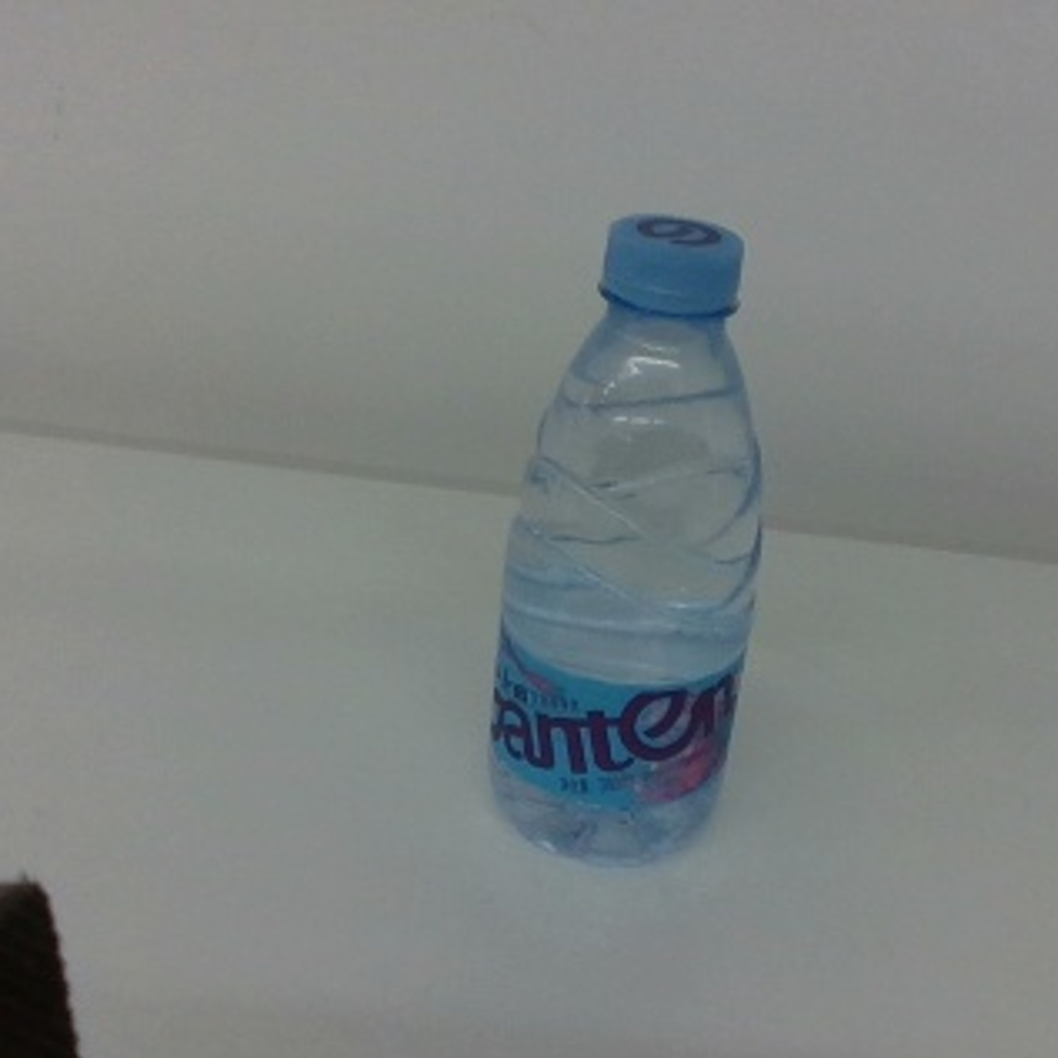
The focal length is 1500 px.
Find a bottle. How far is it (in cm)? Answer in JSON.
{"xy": [635, 545], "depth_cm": 34.4}
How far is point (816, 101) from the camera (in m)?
0.579
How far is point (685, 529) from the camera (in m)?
0.344
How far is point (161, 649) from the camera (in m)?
0.472
